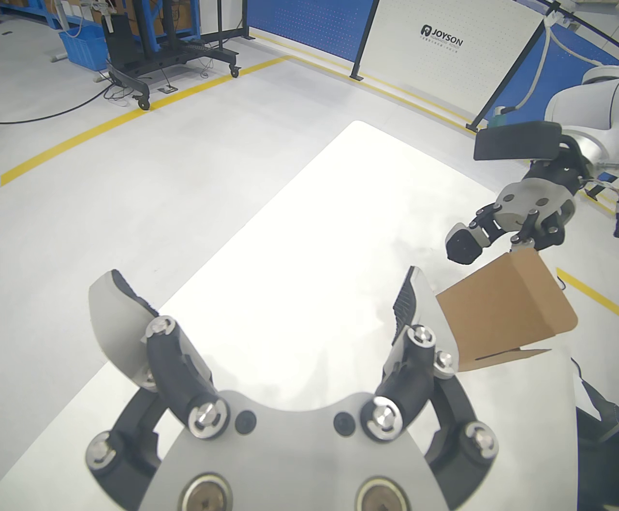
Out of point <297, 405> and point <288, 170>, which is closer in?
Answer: Point <297, 405>
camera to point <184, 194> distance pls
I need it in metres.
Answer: About 1.20 metres
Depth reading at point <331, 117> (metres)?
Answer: About 1.96 metres
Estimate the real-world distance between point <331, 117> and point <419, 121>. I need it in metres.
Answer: About 1.02 metres
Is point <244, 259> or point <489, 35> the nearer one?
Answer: Point <244, 259>
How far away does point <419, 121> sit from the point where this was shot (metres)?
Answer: About 2.27 metres
